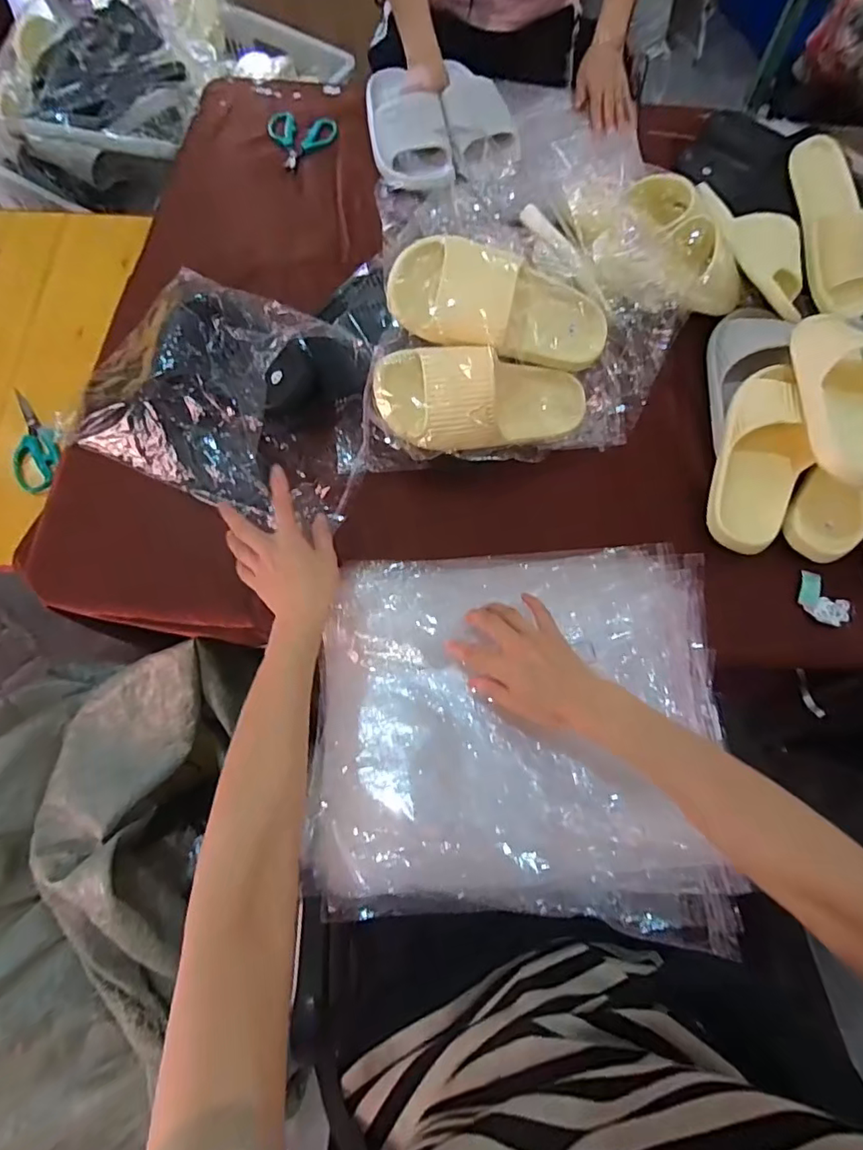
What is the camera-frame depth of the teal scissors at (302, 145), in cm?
84.7
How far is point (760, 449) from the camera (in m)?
0.576
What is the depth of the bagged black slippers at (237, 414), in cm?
59.8
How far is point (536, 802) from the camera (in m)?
0.503
